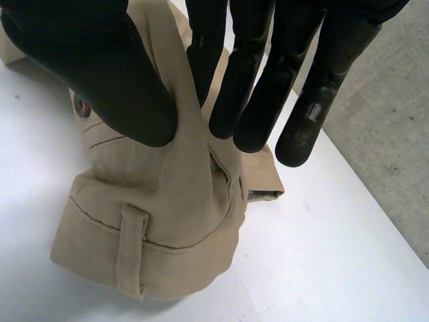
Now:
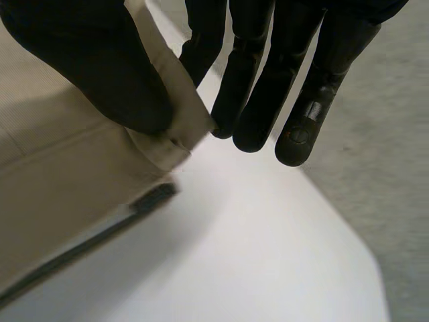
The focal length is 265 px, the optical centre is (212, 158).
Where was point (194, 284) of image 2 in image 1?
out of view
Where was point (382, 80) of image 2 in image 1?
out of view
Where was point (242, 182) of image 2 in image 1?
[367, 264]
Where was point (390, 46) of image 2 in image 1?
out of view
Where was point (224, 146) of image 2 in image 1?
[349, 225]
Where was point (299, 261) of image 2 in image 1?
out of view
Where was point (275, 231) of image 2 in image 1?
out of view
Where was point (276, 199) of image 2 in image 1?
[397, 286]
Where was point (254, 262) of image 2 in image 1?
out of view
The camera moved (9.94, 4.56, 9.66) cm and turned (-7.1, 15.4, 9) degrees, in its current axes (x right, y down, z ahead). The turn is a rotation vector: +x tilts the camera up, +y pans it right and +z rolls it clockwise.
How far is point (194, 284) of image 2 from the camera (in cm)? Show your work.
Match in image 1: out of view, so can't triangulate
Depth ~ 22.7 cm
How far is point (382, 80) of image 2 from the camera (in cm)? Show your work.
Match in image 1: out of view, so can't triangulate
Depth ~ 51.0 cm
